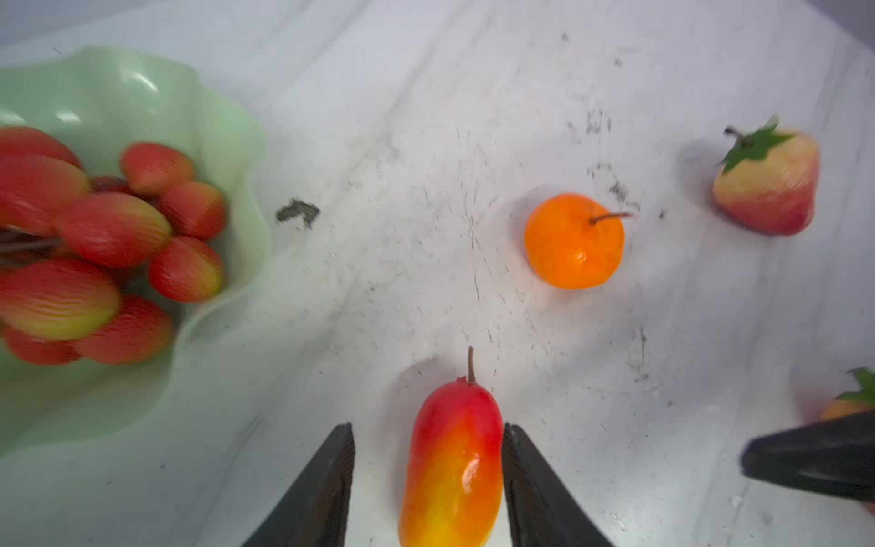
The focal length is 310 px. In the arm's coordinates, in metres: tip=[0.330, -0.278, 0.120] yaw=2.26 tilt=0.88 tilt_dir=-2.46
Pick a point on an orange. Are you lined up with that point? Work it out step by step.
Orange: pixel (575, 236)
Spot straight below the gripper: (426, 433)
Error right in the image: about 0.090 m
Error up in the image: about 0.100 m
Image right, in the arm's axes = (cos(yaw), sin(yaw)) = (cos(2.26), sin(2.26)) = (-0.636, 0.772)
Image up, in the arm's axes = (-sin(yaw), cos(yaw)) = (-0.772, -0.636)
Move = error right * image right + error up * image up = 0.090 * (-0.636, 0.772) + 0.100 * (-0.772, -0.636) = (-0.134, 0.006) m
Target = tip + move = (0.330, -0.278) + (-0.134, 0.006) = (0.196, -0.272) m
Length of the move = sqrt((-0.134)^2 + 0.006^2) = 0.134 m
Lined up (within 0.02 m)? 0.134 >= 0.02, so no
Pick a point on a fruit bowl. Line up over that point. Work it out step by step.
Fruit bowl: pixel (107, 97)
Spot straight below the gripper: (426, 433)
Error right in the image: about -0.211 m
Error up in the image: about 0.186 m
Image right, in the arm's axes = (cos(yaw), sin(yaw)) = (cos(2.26), sin(2.26)) = (-0.636, 0.772)
Image up, in the arm's axes = (-sin(yaw), cos(yaw)) = (-0.772, -0.636)
Move = error right * image right + error up * image up = -0.211 * (-0.636, 0.772) + 0.186 * (-0.772, -0.636) = (-0.009, -0.281) m
Target = tip + move = (0.330, -0.278) + (-0.009, -0.281) = (0.321, -0.559) m
Length of the move = sqrt((-0.009)^2 + (-0.281)^2) = 0.281 m
Lined up before the move (within 0.02 m)? 0.281 >= 0.02, so no
